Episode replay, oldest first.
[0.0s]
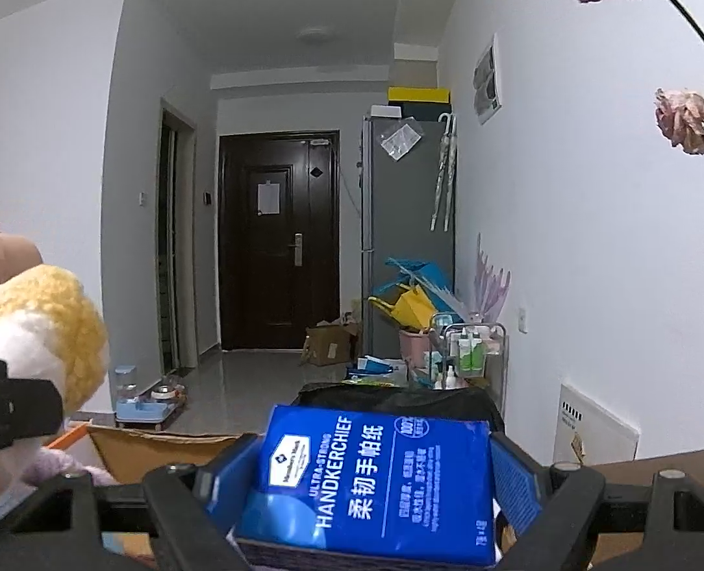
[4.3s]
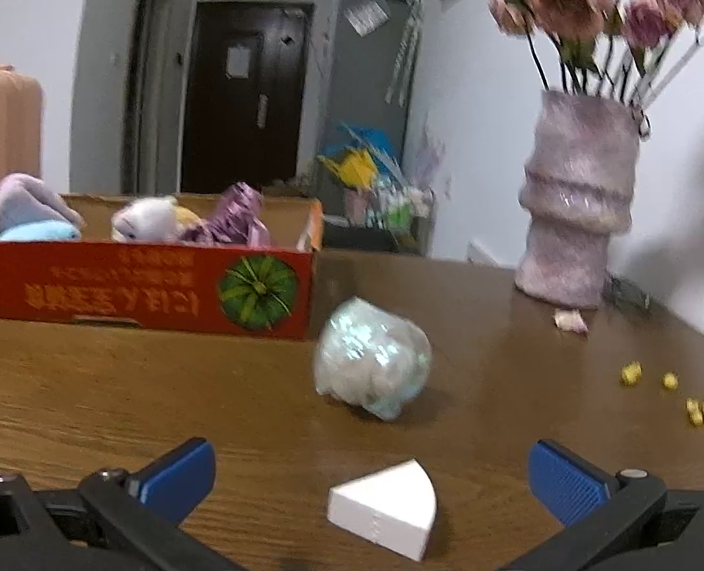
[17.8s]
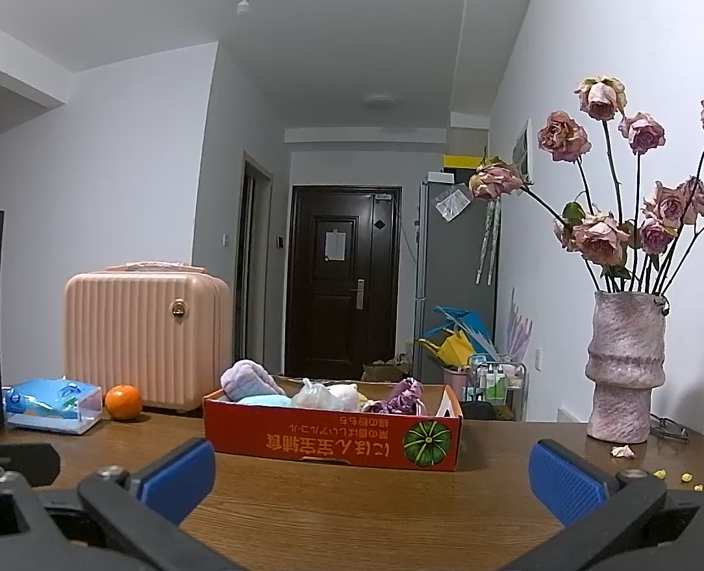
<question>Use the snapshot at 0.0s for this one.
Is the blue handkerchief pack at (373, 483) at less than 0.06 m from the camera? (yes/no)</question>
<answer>No.</answer>
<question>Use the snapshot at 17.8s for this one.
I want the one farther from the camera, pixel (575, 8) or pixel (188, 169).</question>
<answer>Pixel (188, 169).</answer>
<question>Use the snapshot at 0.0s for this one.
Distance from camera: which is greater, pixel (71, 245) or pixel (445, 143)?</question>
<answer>Pixel (445, 143).</answer>
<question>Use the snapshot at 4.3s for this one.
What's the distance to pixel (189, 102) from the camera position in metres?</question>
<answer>4.4 m.</answer>
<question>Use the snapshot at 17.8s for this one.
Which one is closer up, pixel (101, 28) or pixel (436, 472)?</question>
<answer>Pixel (436, 472).</answer>
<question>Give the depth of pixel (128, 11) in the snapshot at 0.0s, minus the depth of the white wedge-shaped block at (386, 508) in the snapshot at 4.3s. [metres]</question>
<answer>2.2 m.</answer>
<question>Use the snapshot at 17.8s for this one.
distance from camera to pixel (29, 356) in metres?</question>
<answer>3.1 m.</answer>
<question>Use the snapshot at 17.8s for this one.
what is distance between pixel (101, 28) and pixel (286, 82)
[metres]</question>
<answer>1.6 m.</answer>
